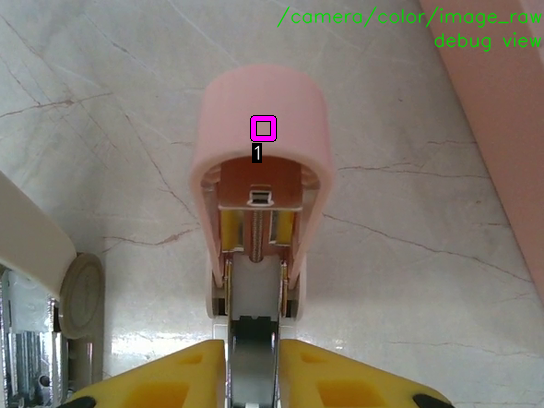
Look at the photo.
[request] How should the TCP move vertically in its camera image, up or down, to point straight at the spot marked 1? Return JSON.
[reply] {"estimate": "up"}
